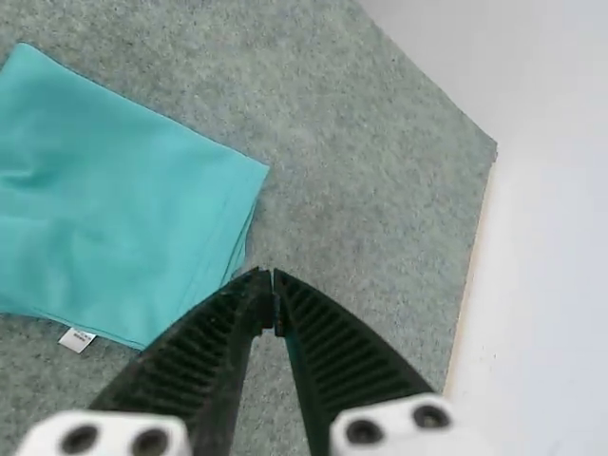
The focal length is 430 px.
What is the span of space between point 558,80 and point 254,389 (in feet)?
1.53

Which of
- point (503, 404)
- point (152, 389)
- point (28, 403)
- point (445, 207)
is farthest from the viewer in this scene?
point (445, 207)

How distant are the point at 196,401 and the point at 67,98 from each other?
9.14 inches

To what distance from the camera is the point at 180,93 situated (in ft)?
1.00

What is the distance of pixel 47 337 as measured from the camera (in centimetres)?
25.5

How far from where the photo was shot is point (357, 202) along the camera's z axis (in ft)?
1.31

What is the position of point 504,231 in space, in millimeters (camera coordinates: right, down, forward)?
(228, 9, 482)

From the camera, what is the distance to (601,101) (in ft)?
1.46

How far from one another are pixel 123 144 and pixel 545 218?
41.2 centimetres

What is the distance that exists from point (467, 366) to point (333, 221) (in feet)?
0.74

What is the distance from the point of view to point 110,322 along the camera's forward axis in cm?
26.5

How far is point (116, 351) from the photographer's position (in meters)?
0.28

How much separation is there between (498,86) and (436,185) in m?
0.19

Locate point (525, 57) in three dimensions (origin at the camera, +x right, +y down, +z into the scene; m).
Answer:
(0.277, -0.203, 0.531)

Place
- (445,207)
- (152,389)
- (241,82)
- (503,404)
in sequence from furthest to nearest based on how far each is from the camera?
(445,207) → (503,404) → (241,82) → (152,389)

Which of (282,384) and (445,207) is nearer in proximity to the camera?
(282,384)

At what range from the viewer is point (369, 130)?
0.41 metres

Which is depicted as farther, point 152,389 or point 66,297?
point 66,297

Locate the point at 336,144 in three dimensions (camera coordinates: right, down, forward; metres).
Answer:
(0.033, -0.071, 0.388)

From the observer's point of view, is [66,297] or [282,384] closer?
[66,297]

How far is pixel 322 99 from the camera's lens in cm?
38.1

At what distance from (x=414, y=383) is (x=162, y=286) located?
0.722 ft

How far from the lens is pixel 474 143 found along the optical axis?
1.682ft
